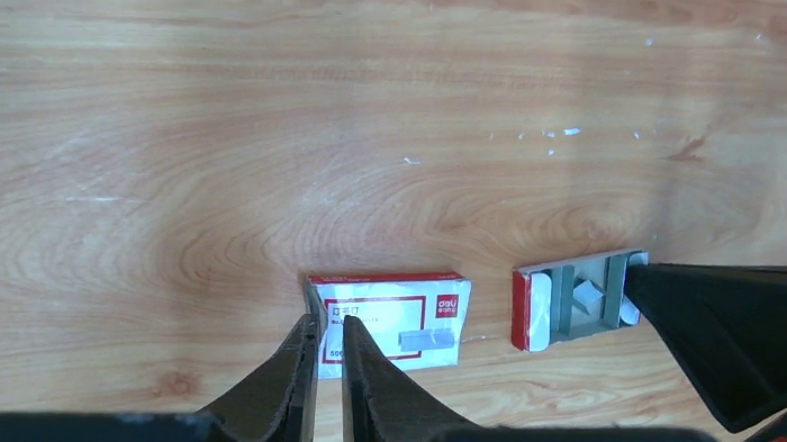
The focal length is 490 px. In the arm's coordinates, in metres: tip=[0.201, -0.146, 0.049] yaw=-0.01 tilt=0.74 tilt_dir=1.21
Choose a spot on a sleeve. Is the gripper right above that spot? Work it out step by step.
Sleeve: at (388, 318)
Where the gripper would land: (295, 287)
Error right in the picture ≈ 0.035 m
Error up in the picture ≈ -0.013 m
Picture right, in the arm's axes = (cos(yaw), sin(yaw)) = (cos(-0.01), sin(-0.01)) = (1.000, -0.010)
Picture up, in the arm's axes = (-sin(yaw), cos(yaw)) = (0.010, 1.000)
Move = error right × picture right + error up × picture up = 0.035 × (1.000, -0.010) + (-0.013) × (0.010, 1.000) = (0.035, -0.013) m
Target = tip + move = (0.201, -0.146) + (0.035, -0.013) = (0.236, -0.159) m
Distance to move = √(0.035² + (-0.013)²) = 0.037 m
Lined up (within 0.02 m)? 0.037 ≥ 0.02, so no
